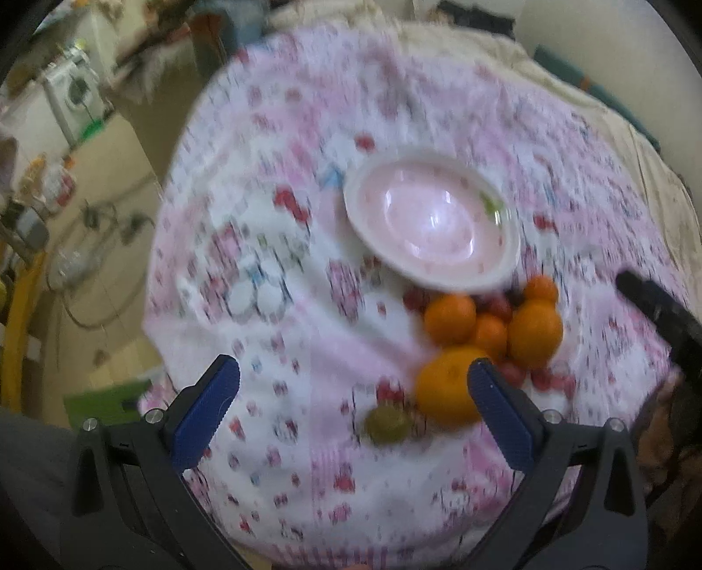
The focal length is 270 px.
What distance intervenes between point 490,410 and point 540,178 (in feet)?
1.322

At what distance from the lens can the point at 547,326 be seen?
0.599 feet

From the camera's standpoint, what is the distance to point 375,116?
0.358m

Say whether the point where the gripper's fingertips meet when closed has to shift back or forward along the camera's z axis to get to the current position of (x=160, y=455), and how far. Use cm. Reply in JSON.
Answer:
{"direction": "back", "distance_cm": 8.6}

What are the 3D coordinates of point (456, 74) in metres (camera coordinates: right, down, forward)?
(0.267, -0.532, 0.505)

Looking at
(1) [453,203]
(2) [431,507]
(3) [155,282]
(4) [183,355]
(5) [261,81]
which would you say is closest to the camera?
(2) [431,507]

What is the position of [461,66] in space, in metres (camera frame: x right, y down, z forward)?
(0.319, -0.634, 0.559)

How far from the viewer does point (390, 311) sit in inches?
8.57

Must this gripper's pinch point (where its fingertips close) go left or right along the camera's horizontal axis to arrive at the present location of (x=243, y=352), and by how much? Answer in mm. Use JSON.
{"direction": "left", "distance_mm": 77}

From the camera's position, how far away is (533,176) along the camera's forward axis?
328 millimetres

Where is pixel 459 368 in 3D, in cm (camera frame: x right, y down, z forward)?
(7.0, 5.7, 16.2)

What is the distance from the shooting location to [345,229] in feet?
0.812

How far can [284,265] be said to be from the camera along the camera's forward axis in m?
0.212

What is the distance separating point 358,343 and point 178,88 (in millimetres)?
747

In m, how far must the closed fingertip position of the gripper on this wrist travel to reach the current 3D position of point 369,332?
0.075

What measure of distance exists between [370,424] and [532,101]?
2.804 feet

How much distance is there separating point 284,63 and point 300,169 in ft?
0.932

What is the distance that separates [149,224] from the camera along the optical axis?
0.799m

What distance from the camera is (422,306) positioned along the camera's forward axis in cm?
22.7

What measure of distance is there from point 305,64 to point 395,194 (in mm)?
339

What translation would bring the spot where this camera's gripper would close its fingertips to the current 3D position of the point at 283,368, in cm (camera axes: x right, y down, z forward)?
(-4.8, 2.5, 4.7)

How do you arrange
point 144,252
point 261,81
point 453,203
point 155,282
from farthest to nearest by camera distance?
point 144,252
point 261,81
point 453,203
point 155,282

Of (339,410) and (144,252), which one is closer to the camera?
(339,410)

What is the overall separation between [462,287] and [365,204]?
12.7cm

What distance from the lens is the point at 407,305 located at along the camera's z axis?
8.88 inches

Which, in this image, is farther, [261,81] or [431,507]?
[261,81]

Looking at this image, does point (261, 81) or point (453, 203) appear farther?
point (261, 81)
